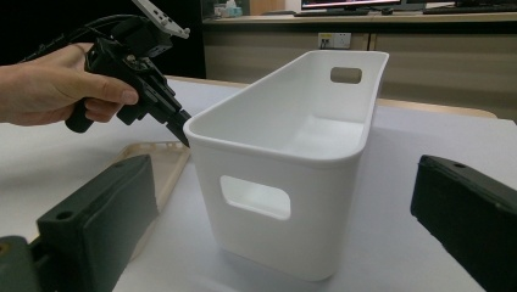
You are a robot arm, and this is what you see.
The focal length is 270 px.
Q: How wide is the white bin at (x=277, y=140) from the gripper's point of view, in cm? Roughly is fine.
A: 9
